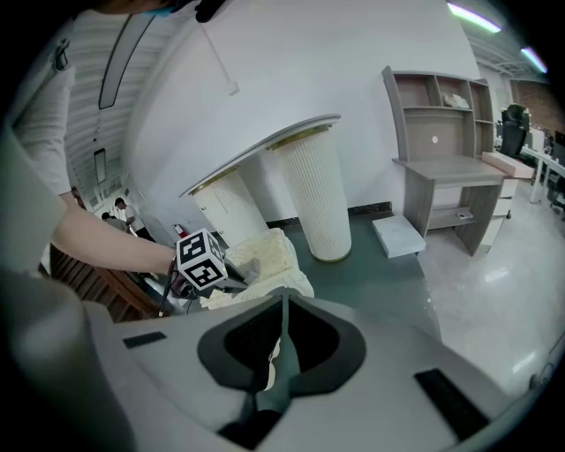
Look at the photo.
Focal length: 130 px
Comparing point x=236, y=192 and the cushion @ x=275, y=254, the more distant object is point x=236, y=192.
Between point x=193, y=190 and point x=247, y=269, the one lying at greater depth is point x=193, y=190.
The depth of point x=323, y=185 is 56 cm.
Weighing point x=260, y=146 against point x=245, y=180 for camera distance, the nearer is point x=260, y=146.
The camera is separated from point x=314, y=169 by 52 cm.
